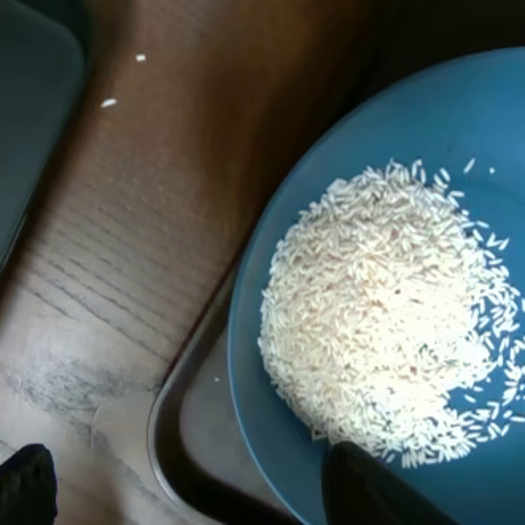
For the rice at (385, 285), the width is 10.6 cm.
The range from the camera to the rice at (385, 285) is 22.1 cm.
